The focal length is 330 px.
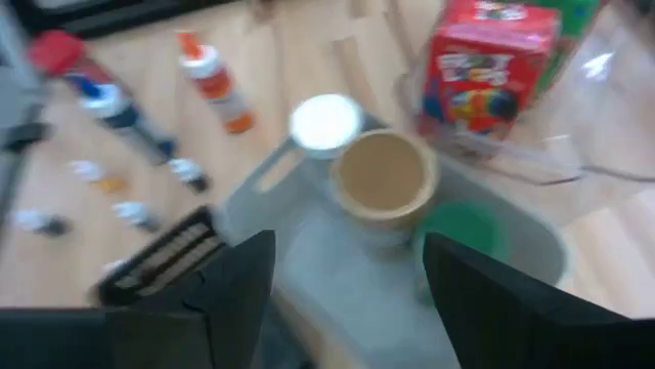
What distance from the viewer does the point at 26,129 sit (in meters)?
0.412

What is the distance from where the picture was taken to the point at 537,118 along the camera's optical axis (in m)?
0.316

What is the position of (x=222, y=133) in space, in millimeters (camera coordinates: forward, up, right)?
(369, 59, -114)

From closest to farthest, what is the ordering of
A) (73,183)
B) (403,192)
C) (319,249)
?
(403,192) < (319,249) < (73,183)

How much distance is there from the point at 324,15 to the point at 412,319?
0.371 metres

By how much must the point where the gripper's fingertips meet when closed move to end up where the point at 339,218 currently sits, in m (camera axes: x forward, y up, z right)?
(0.191, -0.010, 0.002)

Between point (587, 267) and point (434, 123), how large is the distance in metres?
0.162

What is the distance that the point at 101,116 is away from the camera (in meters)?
0.293

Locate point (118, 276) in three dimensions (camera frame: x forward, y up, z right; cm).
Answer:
(25.6, -6.9, -16.1)

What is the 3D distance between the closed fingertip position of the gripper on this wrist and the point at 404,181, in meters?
0.089

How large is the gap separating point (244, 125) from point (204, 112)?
65mm

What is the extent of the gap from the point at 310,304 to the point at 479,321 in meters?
0.213

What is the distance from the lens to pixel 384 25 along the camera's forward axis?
401 millimetres

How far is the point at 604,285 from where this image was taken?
24.7cm

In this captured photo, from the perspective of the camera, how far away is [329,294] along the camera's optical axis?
272 mm

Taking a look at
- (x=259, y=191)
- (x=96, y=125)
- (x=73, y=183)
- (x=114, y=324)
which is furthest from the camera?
(x=96, y=125)

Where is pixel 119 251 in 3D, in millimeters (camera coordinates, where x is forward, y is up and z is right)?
(324, -63, -203)

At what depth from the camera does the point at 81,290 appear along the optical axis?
0.312 m

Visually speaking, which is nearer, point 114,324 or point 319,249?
point 114,324

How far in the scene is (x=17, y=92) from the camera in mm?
442

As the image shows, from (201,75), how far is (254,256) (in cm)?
25.6

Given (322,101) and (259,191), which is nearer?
(322,101)

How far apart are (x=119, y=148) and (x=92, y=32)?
0.758 ft

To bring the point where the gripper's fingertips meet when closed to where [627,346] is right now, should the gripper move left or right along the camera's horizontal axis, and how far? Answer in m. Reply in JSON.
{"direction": "right", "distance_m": 0.028}

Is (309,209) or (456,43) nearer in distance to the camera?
(456,43)

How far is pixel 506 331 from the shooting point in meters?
0.065

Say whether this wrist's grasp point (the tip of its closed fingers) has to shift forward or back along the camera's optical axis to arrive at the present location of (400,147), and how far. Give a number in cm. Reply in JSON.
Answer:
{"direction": "forward", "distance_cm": 8.7}
